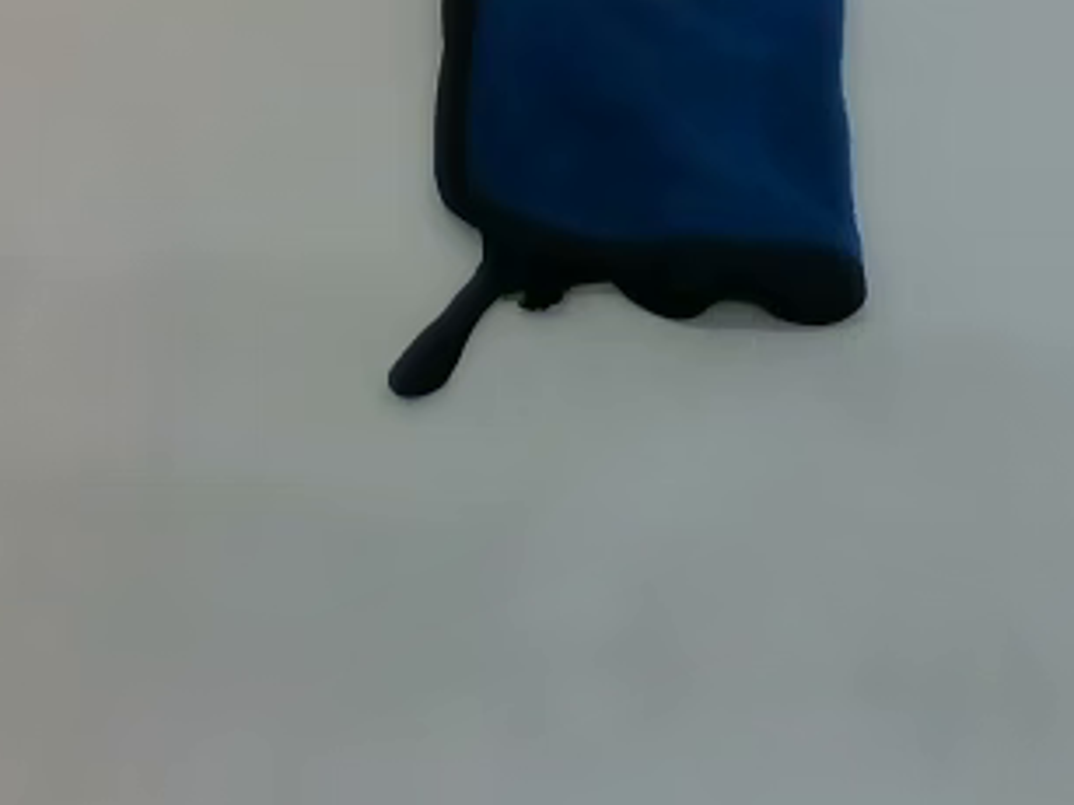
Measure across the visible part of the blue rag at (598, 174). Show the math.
True size ≈ 11.0 cm
Endpoints: (440, 168), (849, 184)
Size in pixels = √((849 − 440)² + (184 − 168)²) = 409 px
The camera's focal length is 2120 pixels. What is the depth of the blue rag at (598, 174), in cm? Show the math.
Depth = focal length × true size ÷ size in pixels = 2120 × 11.0 ÷ 409 = 57.0 cm
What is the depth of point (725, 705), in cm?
51.1
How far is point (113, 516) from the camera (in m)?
0.526
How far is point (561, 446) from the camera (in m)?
0.539
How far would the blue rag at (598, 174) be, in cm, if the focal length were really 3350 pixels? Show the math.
Depth = focal length × true size ÷ size in pixels = 3350 × 11.0 ÷ 409 = 90.1 cm
